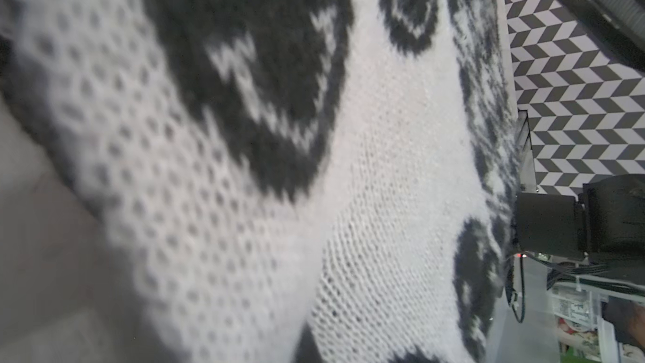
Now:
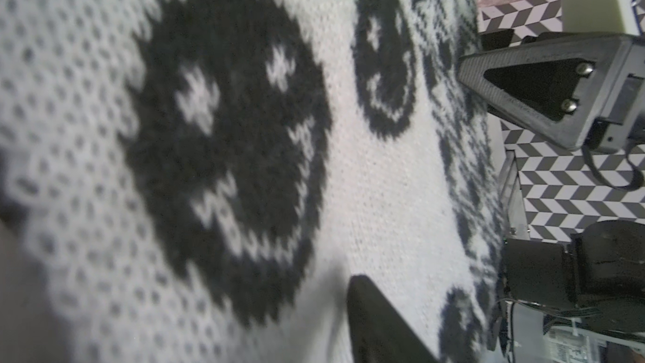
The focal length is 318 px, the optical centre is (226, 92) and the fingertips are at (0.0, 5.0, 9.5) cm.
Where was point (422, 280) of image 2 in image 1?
[437, 204]
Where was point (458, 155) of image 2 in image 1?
[477, 90]
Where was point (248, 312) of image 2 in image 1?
[265, 178]
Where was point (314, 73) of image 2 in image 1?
out of view
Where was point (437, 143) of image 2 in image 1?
[457, 71]
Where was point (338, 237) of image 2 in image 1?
[349, 145]
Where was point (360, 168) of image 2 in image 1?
[378, 78]
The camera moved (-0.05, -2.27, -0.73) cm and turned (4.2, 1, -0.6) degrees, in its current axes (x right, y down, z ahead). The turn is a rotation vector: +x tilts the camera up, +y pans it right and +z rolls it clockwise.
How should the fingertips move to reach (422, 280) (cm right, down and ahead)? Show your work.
Match in image 1: (437, 204)
Lens distortion: small, but non-square pixels can throw off triangulation
Depth by eye ≈ 13.9 cm
Right of the camera ≈ 8.5 cm
Down from the camera ≈ 7.7 cm
Offset = (right, down, depth) − fingertips = (8.5, 7.7, 13.9) − (0.0, 5.0, 9.5) = (8.5, 2.7, 4.4) cm
Is that point where the fingertips would close? no
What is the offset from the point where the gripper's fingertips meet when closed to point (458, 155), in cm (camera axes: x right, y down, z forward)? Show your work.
Match in image 1: (477, 90)
Lens distortion: small, but non-square pixels can throw off triangulation
Depth by eye ≈ 19.9 cm
Right of the camera ≈ 14.5 cm
Down from the camera ≈ 3.7 cm
Offset = (right, down, depth) − fingertips = (14.5, 3.7, 19.9) − (0.0, 5.0, 9.5) = (14.5, -1.3, 10.4) cm
Is that point where the fingertips would close? no
